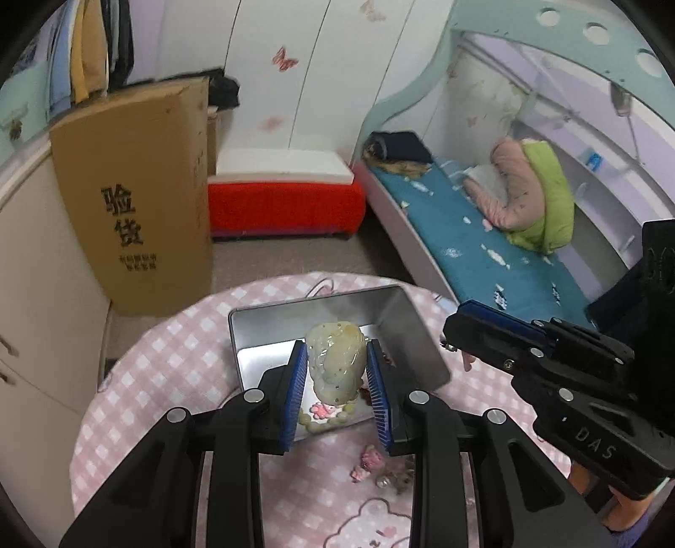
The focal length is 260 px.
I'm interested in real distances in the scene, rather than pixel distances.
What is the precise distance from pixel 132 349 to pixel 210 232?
0.965 meters

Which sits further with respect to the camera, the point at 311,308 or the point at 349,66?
the point at 349,66

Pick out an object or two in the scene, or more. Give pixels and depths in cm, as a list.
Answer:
- pale stone pendant [336,363]: 11.6 cm
- worktop [169,371]: 18.5 cm
- metal tin [416,337]: 20.9 cm

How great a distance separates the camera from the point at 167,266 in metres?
0.745

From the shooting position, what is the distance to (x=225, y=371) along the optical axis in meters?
0.202

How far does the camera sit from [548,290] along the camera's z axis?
0.987 meters

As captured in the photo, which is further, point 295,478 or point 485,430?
point 295,478

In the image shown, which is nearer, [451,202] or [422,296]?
[422,296]

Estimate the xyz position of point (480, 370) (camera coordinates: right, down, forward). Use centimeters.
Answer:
(16.7, 10.4, 26.3)

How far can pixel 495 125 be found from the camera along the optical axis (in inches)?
54.40

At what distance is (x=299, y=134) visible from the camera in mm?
1229

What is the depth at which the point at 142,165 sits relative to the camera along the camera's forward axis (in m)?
0.467

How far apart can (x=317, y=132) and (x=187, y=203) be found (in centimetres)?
91.0

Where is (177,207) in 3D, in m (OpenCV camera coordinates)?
(-0.452, -0.210, 0.609)

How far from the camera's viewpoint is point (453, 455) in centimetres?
5.2

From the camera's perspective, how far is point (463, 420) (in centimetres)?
7.0

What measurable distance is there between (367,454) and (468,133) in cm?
190.0

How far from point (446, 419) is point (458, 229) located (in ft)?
3.737
